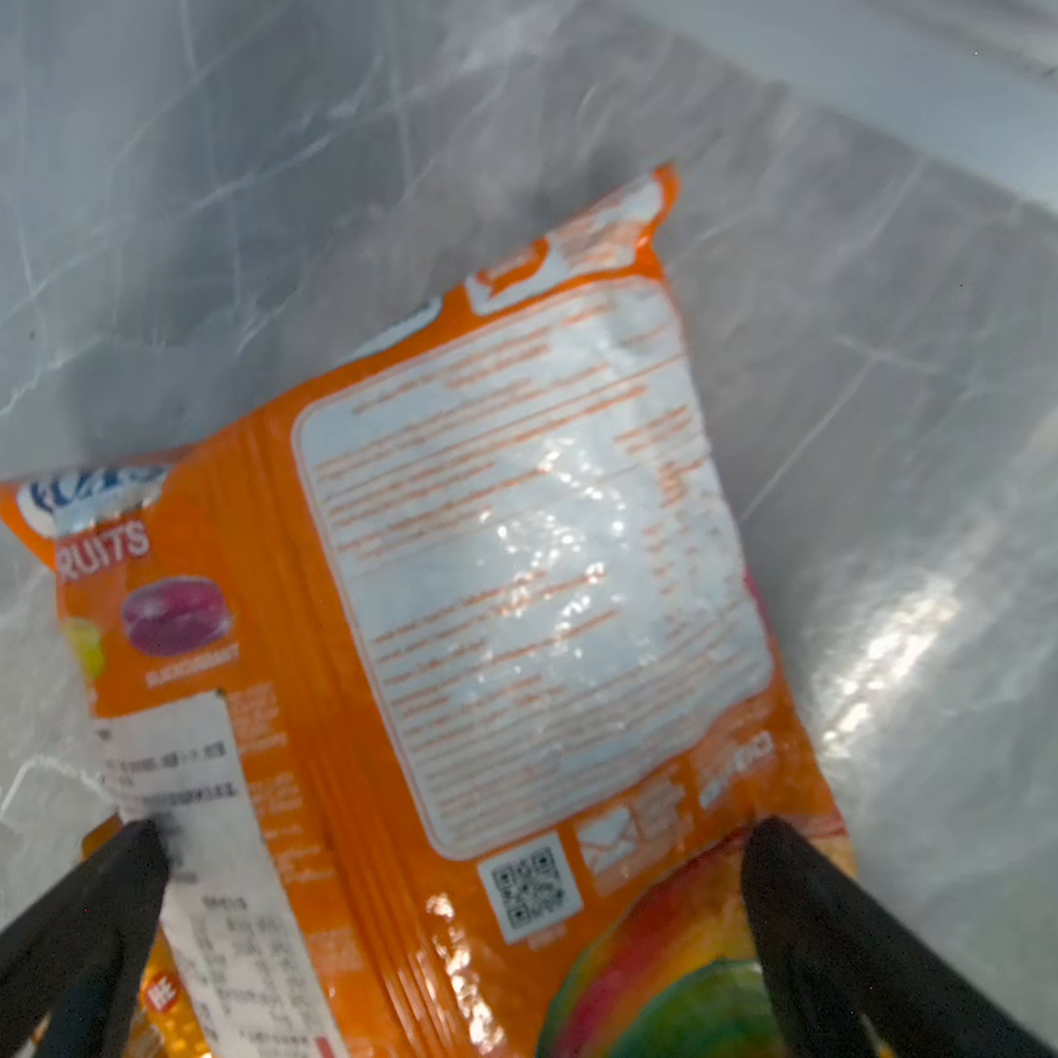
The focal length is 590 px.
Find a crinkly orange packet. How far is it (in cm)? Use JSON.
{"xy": [450, 597], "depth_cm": 7.9}
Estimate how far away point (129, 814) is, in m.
0.097
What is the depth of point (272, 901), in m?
0.087
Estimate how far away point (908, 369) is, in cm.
9.5
